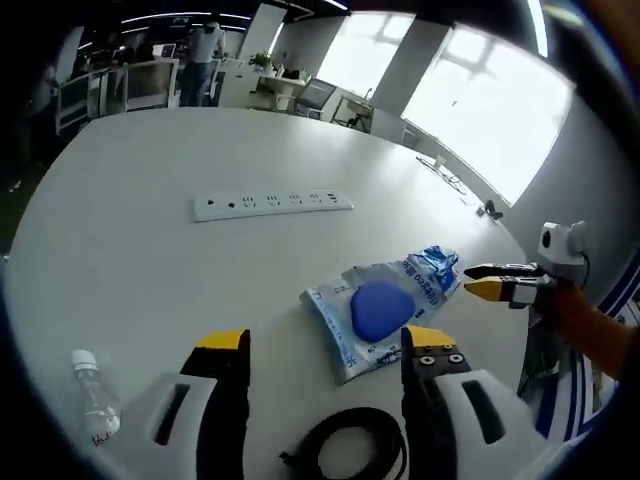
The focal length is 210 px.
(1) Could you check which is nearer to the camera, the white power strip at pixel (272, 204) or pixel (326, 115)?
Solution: The white power strip at pixel (272, 204).
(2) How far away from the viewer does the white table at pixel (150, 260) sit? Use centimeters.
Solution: Around 18.0 cm.
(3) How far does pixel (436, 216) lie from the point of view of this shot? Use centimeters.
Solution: Around 59.4 cm.
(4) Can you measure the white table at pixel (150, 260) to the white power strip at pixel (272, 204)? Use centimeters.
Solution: Around 20.5 cm.
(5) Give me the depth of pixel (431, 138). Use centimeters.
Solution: Around 204.2 cm.
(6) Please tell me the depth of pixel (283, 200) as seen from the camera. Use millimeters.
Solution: Around 346 mm.
